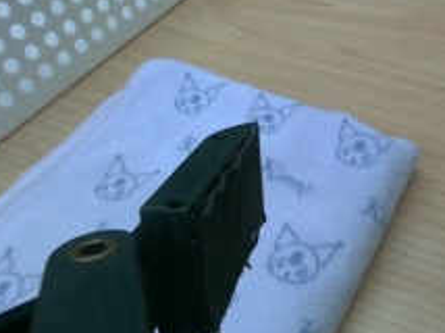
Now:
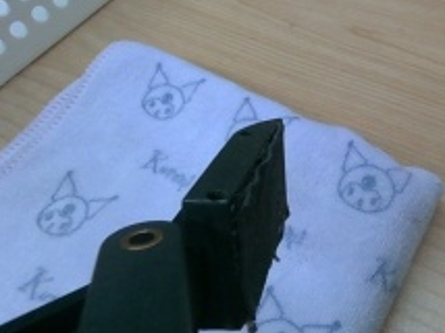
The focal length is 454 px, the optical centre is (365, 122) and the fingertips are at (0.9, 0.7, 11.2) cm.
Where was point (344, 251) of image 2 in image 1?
[342, 195]
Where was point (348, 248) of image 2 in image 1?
[345, 192]
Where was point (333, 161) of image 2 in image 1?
[332, 133]
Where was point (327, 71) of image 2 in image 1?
[322, 81]
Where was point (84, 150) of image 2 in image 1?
[129, 139]
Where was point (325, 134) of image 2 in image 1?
[324, 115]
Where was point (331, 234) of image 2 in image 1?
[332, 184]
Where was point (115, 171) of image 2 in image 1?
[156, 153]
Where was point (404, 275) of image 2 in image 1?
[390, 216]
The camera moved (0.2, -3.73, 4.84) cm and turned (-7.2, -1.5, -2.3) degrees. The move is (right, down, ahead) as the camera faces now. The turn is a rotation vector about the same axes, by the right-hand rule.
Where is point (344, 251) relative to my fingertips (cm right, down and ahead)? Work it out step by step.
In image 1: (342, 195)
Lens distortion: small
Without the rotation = (342, 195) rotated by (7.2, 1.5, 2.3) degrees = (352, 137)
Shift in y = 137 - 251 = -114 px
Pixels from centre = 137 - 122 = 15 px
Depth = (focal length * move down - pixels from centre * move ahead) / shift = (454 * (-3.73) - 15 * 4.84) / (-114) = (-1693.42 - 72.6) / (-114) = -1766.02 / (-114) = 15.5 cm
Right of the camera = (x - centre x) * depth / focal length = (344 - 365) * 15.5 / 454 = -0.7 cm
Down from the camera = (y - centre y) * depth / focal length = (251 - 122) * 15.5 / 454 = 4.4 cm
From the fingertips = (right, down, depth) - fingertips = (-0.7, 4.4, 15.5) - (0.9, 0.7, 11.2) = (-1.6, 3.7, 4.3) cm
Between the fingers? no
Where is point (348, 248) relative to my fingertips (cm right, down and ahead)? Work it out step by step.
In image 1: (345, 192)
Lens distortion: small
Without the rotation = (345, 192) rotated by (7.2, 1.5, 2.3) degrees = (355, 134)
Shift in y = 134 - 248 = -114 px
Pixels from centre = 134 - 122 = 12 px
Depth = (focal length * move down - pixels from centre * move ahead) / shift = (454 * (-3.73) - 12 * 4.84) / (-114) = (-1693.42 - 58.08) / (-114) = -1751.5 / (-114) = 15.4 cm
Right of the camera = (x - centre x) * depth / focal length = (348 - 365) * 15.4 / 454 = -0.6 cm
Down from the camera = (y - centre y) * depth / focal length = (248 - 122) * 15.4 / 454 = 4.3 cm
From the fingertips = (right, down, depth) - fingertips = (-0.6, 4.3, 15.4) - (0.9, 0.7, 11.2) = (-1.5, 3.6, 4.2) cm
Between the fingers? no
